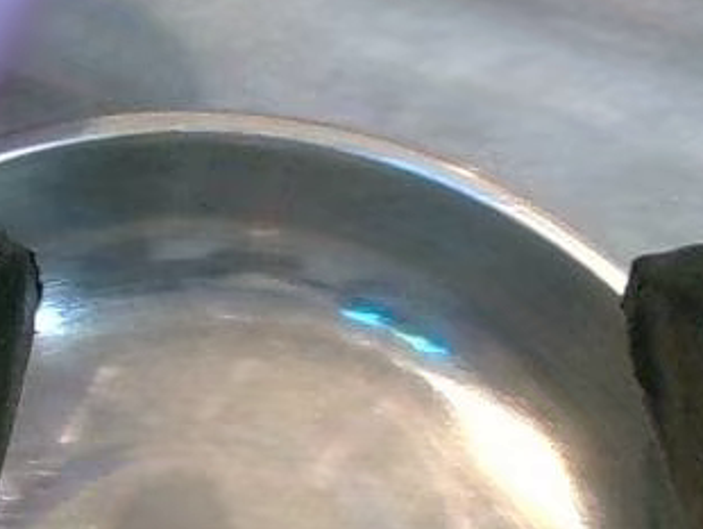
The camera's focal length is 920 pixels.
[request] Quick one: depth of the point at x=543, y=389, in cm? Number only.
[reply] 14.6
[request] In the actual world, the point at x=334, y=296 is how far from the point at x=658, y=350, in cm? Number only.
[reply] 7.0
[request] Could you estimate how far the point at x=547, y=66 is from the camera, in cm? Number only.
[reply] 21.2
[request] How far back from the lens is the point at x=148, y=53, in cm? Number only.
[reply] 20.3
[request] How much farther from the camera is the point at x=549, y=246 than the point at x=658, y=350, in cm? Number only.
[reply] 4.4
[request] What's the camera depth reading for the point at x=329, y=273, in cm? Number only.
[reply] 15.6
